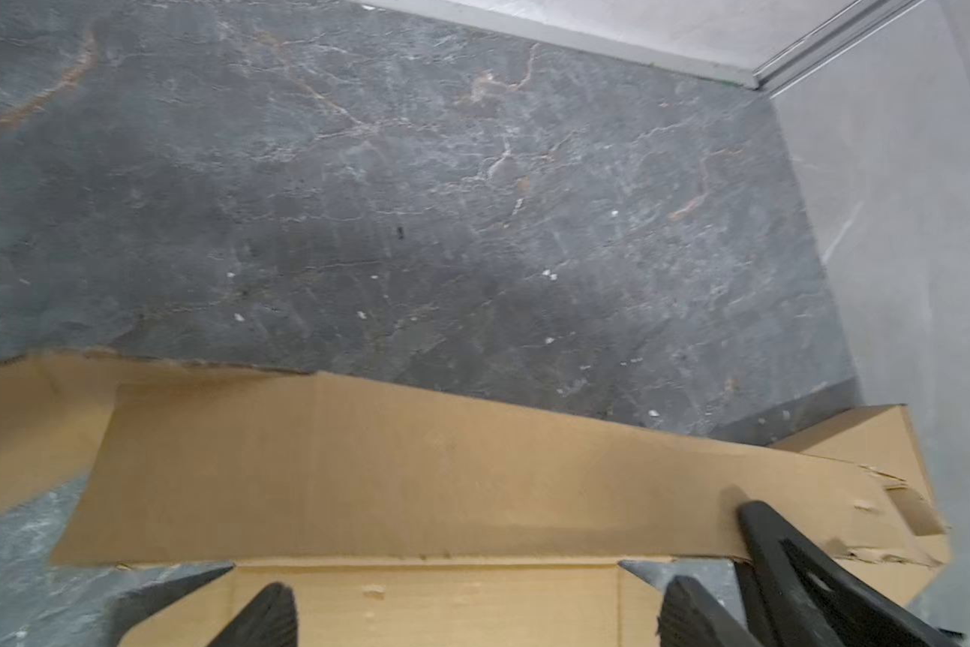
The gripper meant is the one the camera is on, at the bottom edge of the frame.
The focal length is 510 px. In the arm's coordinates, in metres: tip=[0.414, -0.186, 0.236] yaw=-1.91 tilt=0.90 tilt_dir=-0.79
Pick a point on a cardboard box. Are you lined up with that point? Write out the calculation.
Cardboard box: pixel (444, 519)
Where the gripper would land if lowered vertically: (282, 545)
Error right in the image ~ 0.010 m
Error up in the image ~ 0.015 m
Image right, in the arm's axes = (cos(yaw), sin(yaw)) = (cos(-1.91), sin(-1.91)) = (-0.333, -0.943)
Image up, in the arm's axes = (-sin(yaw), cos(yaw)) = (0.943, -0.333)
Move = error right * image right + error up * image up = 0.010 * (-0.333, -0.943) + 0.015 * (0.943, -0.333) = (0.011, -0.014) m
New position = tip + move = (0.414, -0.186) + (0.011, -0.014) = (0.425, -0.200) m
Distance to move = sqrt(0.011**2 + (-0.014)**2) = 0.018 m
Lined up (within 0.02 m)? 0.018 < 0.02, so yes
